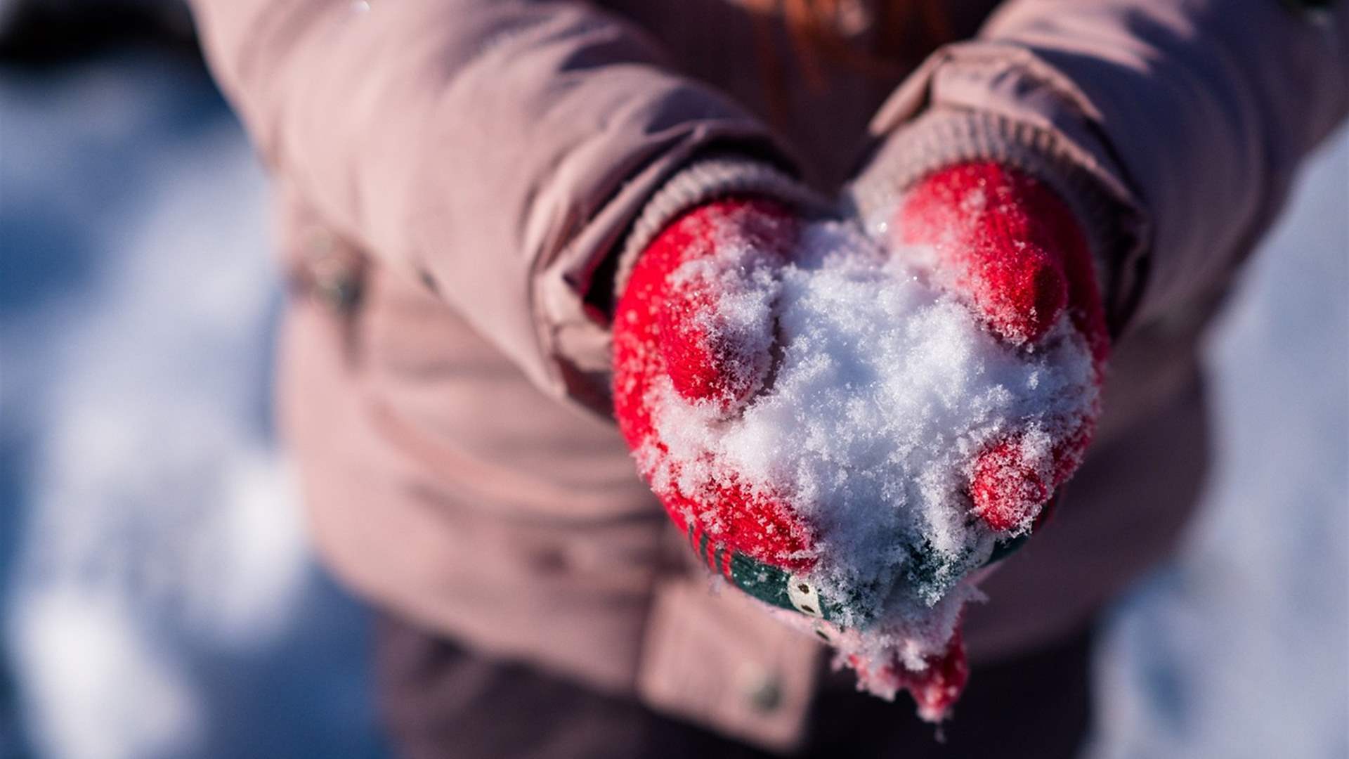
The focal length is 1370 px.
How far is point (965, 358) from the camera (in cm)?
36.0
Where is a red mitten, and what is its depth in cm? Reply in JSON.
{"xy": [1013, 297], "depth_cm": 36.1}
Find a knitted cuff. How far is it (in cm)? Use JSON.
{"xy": [1013, 152], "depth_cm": 40.6}
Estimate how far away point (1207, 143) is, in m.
0.439
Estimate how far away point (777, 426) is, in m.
0.356
